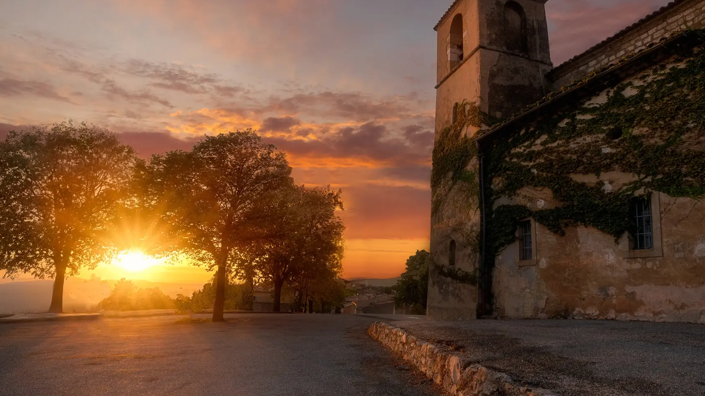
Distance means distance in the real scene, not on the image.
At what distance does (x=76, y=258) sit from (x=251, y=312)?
439 inches

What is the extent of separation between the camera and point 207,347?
1127 cm

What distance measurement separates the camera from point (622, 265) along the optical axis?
1184 centimetres

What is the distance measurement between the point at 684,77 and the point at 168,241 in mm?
19757

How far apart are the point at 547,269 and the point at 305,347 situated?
324 inches

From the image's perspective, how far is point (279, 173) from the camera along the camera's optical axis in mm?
21369

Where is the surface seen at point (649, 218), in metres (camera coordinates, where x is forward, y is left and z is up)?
(11.55, -7.99, -0.54)

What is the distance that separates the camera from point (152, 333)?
15411 millimetres

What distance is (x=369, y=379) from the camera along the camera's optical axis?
707 centimetres

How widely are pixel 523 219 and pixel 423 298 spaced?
81.1 ft

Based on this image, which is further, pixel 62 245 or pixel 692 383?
pixel 62 245

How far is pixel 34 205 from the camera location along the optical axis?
81.0 ft

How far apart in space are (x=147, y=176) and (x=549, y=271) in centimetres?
1711

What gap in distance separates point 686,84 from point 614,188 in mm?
3147

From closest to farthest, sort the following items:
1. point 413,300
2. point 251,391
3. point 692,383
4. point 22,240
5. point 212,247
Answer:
point 692,383
point 251,391
point 212,247
point 22,240
point 413,300

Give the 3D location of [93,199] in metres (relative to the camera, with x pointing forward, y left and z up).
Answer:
(26.12, 15.06, -0.06)

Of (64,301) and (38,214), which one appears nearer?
(38,214)

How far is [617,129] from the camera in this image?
1246cm

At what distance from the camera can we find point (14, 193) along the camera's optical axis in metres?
24.4

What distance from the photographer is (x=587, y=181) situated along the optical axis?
42.4ft

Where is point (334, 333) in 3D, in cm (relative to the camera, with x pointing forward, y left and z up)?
(1407, 55, -431)

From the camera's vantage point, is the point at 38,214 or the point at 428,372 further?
the point at 38,214

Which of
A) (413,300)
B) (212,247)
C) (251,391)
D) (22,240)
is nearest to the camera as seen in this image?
(251,391)
